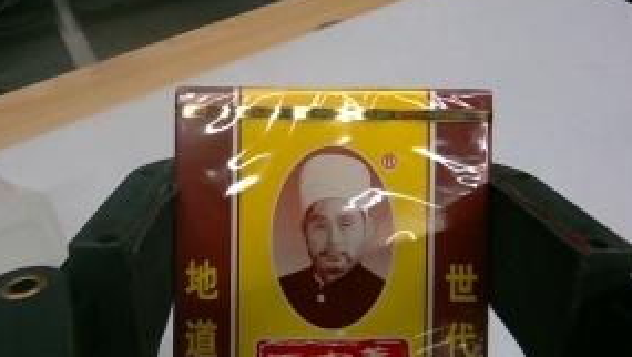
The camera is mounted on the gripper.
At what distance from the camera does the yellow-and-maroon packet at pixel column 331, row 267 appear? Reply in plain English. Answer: The distance between the lens and the yellow-and-maroon packet at pixel column 331, row 267 is 8.7 centimetres.
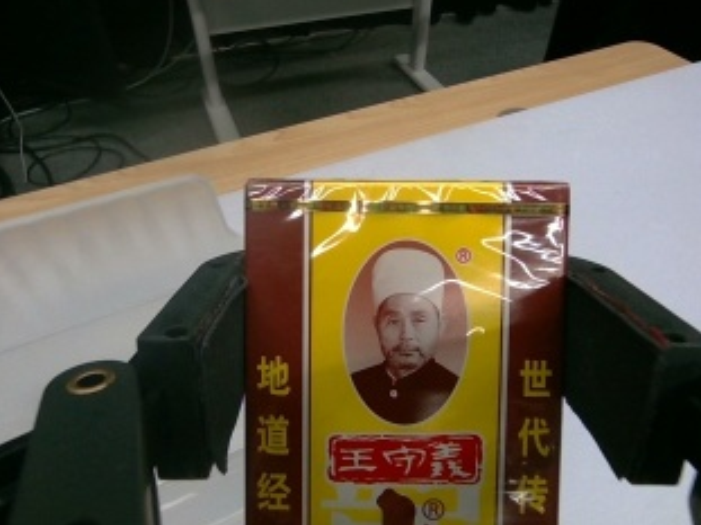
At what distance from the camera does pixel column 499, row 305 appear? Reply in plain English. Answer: The distance between the lens and pixel column 499, row 305 is 8.6 centimetres.
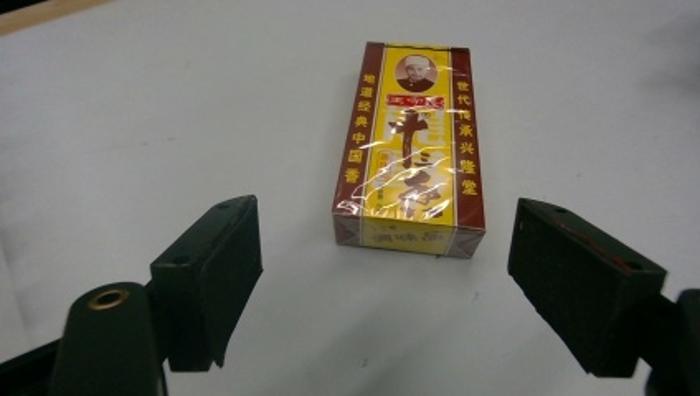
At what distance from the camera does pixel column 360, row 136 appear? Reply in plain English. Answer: The distance between the lens and pixel column 360, row 136 is 16.0 centimetres.
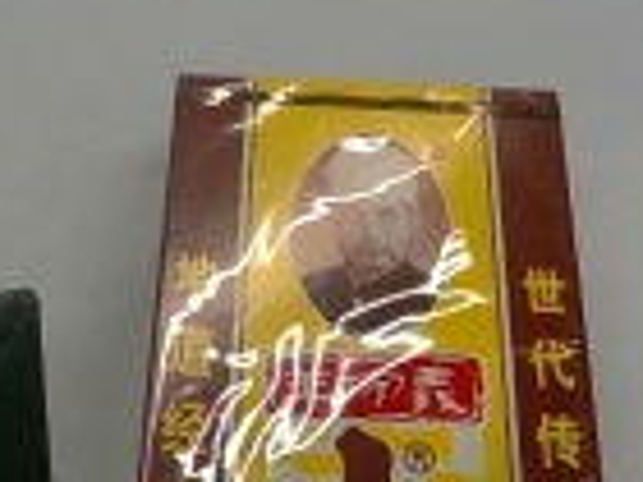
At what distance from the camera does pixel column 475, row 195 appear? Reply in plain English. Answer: The distance between the lens and pixel column 475, row 195 is 14.4 centimetres.
